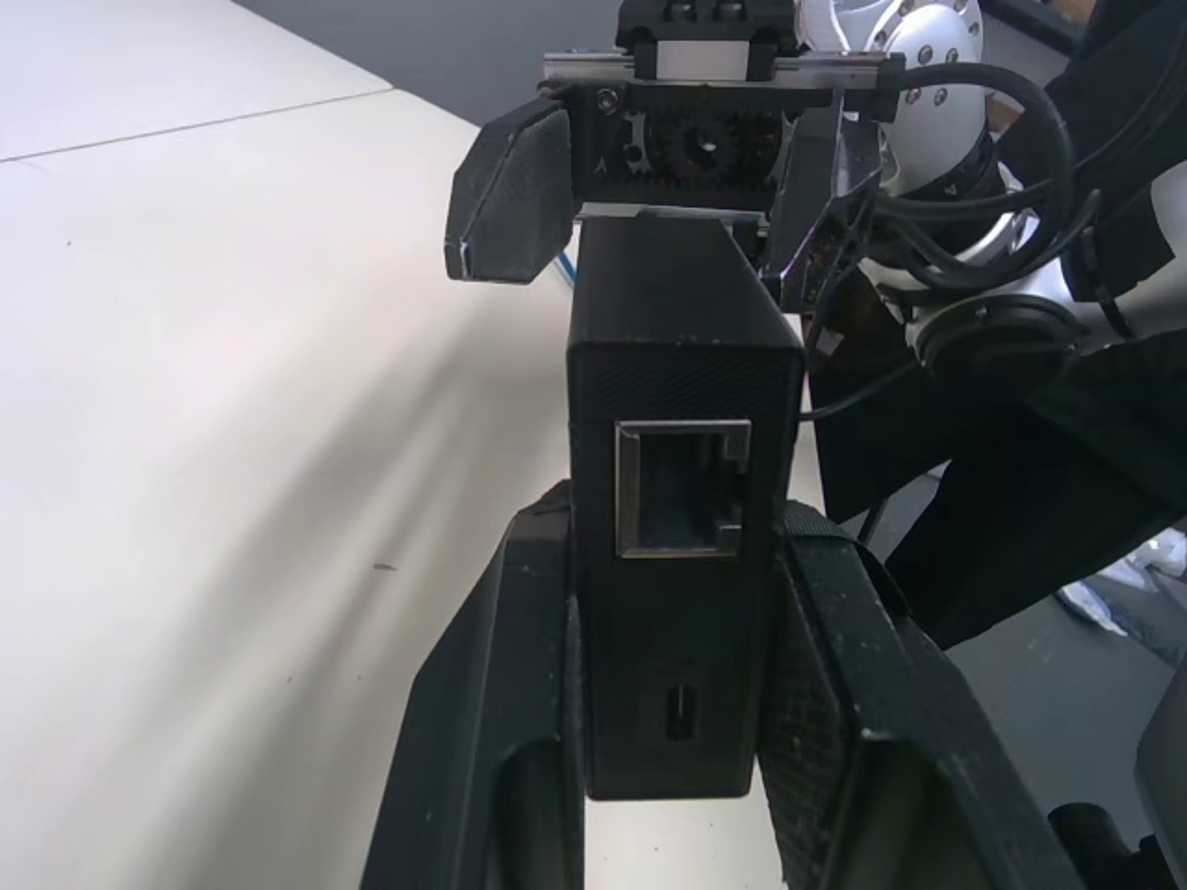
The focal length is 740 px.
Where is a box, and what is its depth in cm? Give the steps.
Position in the image: (685, 486)
Endpoints: (574, 508), (781, 508)
Span in pixels = 781 - 574 = 207 px
Actual span ~ 2.0 cm
Distance = focal length * actual span / span in pixels = 740 * 2.0 / 207 = 7.1 cm
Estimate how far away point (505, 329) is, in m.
0.35
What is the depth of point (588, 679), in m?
0.08
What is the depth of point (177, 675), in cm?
16.4
